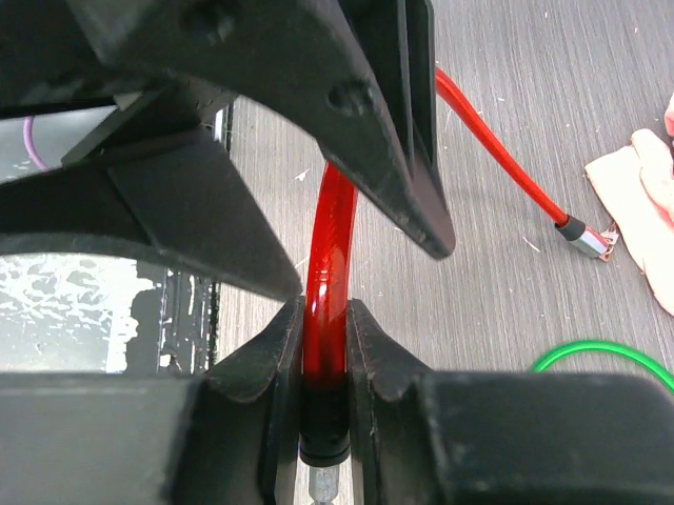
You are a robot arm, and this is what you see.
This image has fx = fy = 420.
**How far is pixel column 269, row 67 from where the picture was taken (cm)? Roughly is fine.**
about 7 cm

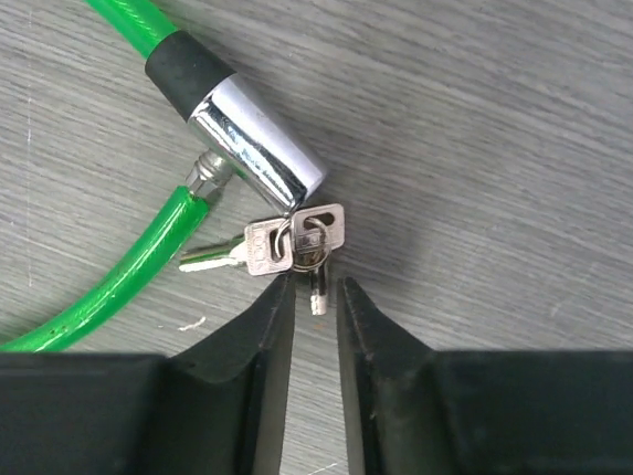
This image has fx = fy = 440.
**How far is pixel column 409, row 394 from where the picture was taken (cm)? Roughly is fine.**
about 4 cm

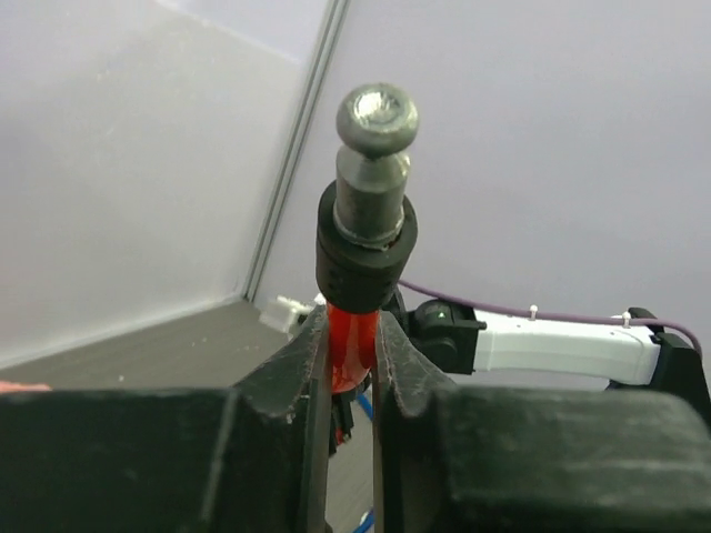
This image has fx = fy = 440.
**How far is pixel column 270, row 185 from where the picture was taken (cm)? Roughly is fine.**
about 104 cm

